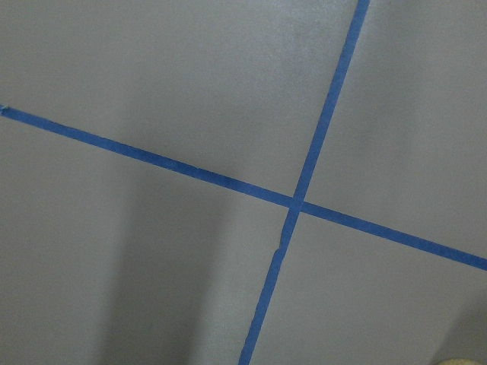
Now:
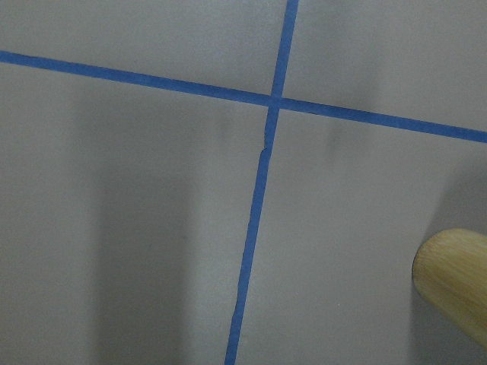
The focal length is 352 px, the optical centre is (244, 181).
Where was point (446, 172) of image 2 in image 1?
[460, 299]
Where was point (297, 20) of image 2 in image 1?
[329, 128]
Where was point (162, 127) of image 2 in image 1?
[181, 212]
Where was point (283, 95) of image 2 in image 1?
[305, 199]
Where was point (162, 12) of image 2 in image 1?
[199, 103]
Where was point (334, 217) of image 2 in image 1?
[340, 328]
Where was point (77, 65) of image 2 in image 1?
[109, 141]
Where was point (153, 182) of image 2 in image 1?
[163, 264]
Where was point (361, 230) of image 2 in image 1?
[366, 346]
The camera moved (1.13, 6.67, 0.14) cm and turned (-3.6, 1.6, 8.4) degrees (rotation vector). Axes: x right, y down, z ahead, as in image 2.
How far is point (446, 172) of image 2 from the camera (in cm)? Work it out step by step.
Same point in image 1: (460, 299)
Lens distortion: small
Without the rotation = (460, 299) rotated by (3.6, -1.6, -8.4) degrees = (456, 242)
Shift in y = 242 - 172 = 70 px
Pixels from centre = 242 - 181 = 61 px
Depth = (focal length * move down - pixels from centre * move ahead) / shift = (352 * 6.67 - 61 * 0.14) / 70 = (2347.84 - 8.54) / 70 = 2339.3 / 70 = 33.4 cm
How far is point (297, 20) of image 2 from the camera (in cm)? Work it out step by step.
Same point in image 1: (329, 128)
Lens distortion: small
Without the rotation = (329, 128) rotated by (3.6, -1.6, -8.4) degrees = (309, 94)
Shift in y = 94 - 20 = 74 px
Pixels from centre = 94 - 181 = -87 px
Depth = (focal length * move down - pixels from centre * move ahead) / shift = (352 * 6.67 - (-87) * 0.14) / 74 = (2347.84 - (-12.18)) / 74 = 2360.02 / 74 = 31.9 cm
